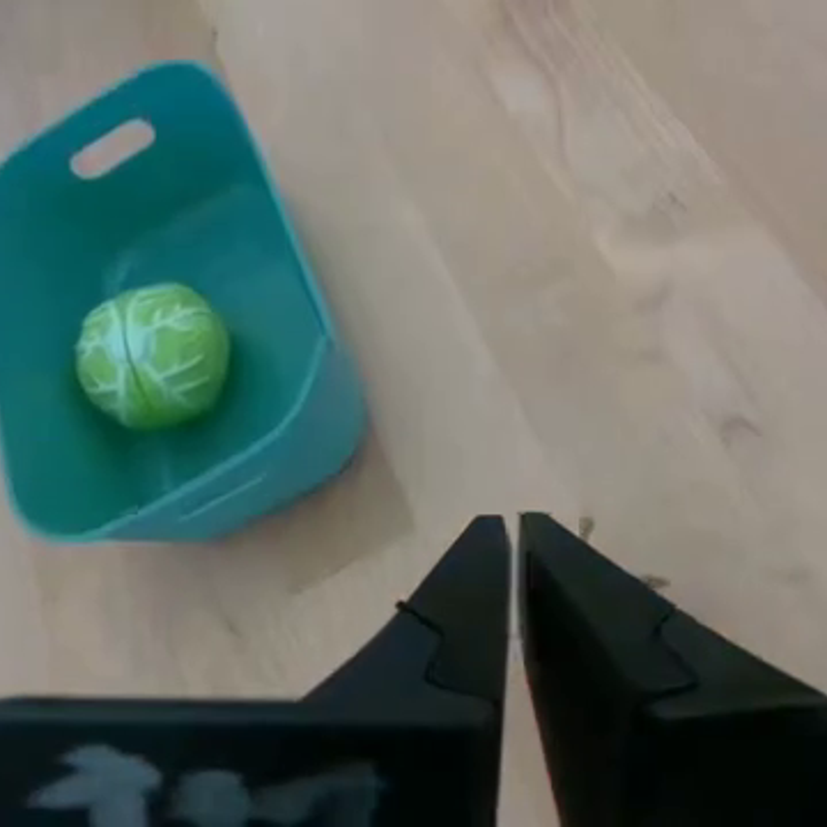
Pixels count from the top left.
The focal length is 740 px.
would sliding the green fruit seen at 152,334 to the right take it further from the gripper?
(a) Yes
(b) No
b
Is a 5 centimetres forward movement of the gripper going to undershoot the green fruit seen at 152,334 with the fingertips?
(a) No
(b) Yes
b
